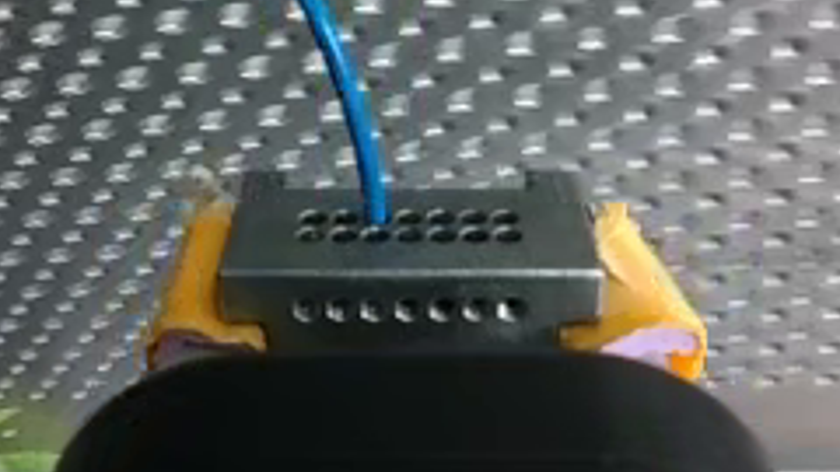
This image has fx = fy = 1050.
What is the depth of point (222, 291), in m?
0.113
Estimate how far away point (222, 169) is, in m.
0.348
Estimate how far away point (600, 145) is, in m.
0.322
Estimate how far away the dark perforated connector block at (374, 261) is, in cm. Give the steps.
Actual size ≈ 4.0 cm
Opposite edges: (221, 263), (596, 259)
Size in pixels = √((596 - 221)² + (263 - 259)²) = 375 px
Depth = focal length · actual size / size in pixels = 1050 · 4.0 / 375 = 11.2 cm
